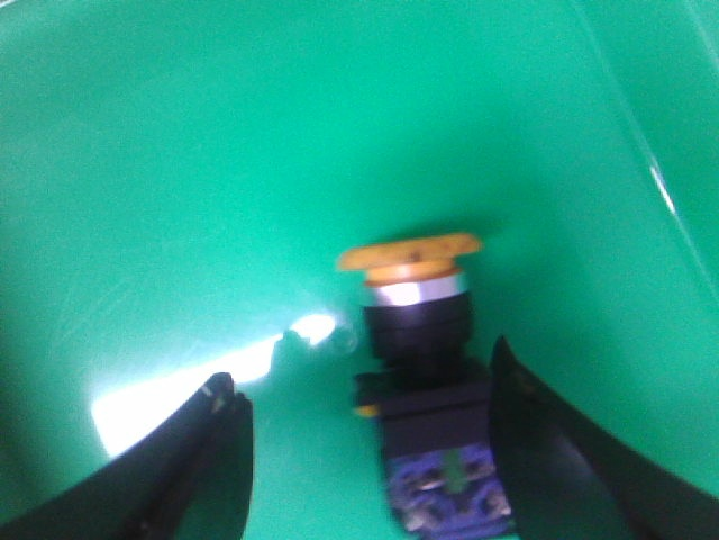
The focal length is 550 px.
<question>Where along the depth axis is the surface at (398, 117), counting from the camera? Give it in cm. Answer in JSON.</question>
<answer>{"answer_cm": 17.4}</answer>
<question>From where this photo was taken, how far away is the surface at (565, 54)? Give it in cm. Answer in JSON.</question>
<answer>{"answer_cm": 17.3}</answer>
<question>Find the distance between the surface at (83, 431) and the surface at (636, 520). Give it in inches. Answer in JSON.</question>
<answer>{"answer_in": 6.3}</answer>
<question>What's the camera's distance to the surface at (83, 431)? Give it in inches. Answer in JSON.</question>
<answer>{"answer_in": 6.8}</answer>
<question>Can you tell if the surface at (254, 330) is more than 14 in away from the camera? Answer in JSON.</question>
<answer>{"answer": false}</answer>
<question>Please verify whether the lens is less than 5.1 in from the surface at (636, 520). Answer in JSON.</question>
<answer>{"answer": true}</answer>
